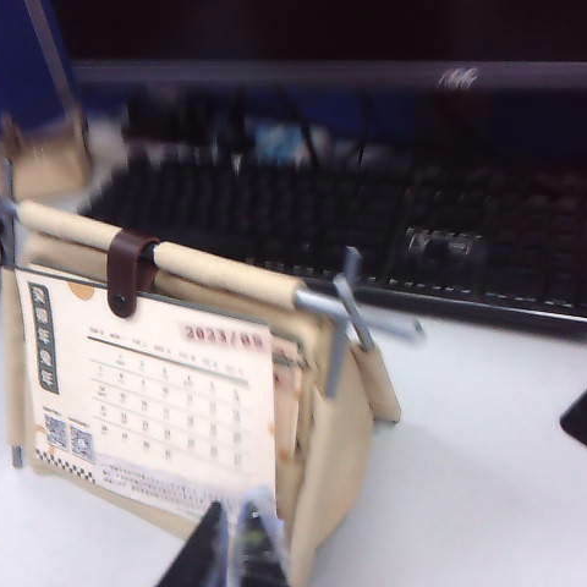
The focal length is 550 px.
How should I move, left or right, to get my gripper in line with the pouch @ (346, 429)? right
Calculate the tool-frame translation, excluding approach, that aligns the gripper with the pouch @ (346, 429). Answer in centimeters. right by 3.3 centimeters, down by 9.3 centimeters
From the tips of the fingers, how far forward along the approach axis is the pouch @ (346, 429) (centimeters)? about 11.0 centimeters
